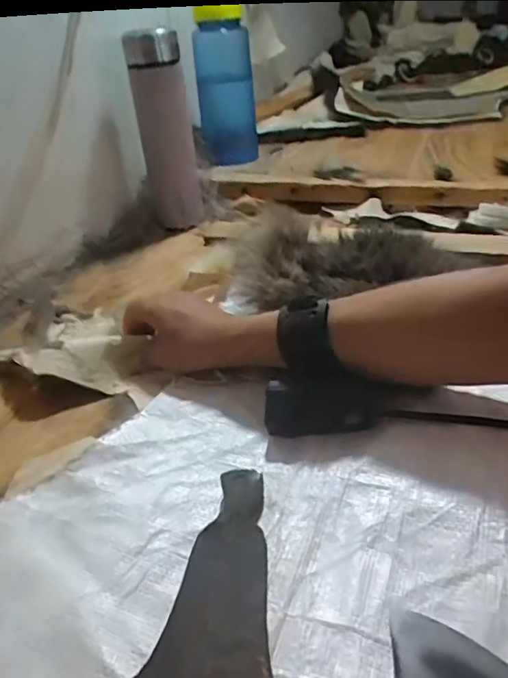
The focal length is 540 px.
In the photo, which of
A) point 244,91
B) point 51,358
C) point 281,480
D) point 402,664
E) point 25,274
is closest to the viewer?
point 402,664

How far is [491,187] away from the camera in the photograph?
608 millimetres

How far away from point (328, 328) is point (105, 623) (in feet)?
0.688

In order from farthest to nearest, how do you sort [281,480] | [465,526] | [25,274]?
[25,274]
[281,480]
[465,526]

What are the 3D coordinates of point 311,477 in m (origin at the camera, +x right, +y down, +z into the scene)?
(0.035, 0.085, 0.333)

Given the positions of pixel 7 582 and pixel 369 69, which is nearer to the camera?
pixel 7 582

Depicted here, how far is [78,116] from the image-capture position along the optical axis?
23.46 inches

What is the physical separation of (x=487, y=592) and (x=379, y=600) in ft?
0.165

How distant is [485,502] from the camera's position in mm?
289

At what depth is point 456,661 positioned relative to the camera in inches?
9.27

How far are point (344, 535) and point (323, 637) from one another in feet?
0.180

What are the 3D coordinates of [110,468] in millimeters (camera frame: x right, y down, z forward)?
(-92, 83, 348)

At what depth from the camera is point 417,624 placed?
9.90 inches

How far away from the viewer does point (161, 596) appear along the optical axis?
282mm

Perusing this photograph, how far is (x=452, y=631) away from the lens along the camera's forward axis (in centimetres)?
24.7

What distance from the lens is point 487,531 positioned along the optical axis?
0.276 metres

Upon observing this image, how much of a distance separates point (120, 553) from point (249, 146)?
0.580 m

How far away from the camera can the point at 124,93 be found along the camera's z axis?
621mm

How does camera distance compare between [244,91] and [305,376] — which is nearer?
[305,376]

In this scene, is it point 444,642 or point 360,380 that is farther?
point 360,380

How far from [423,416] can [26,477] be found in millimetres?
259

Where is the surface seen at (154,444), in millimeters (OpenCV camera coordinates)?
(-67, 71, 368)

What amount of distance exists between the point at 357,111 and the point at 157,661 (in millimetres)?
859
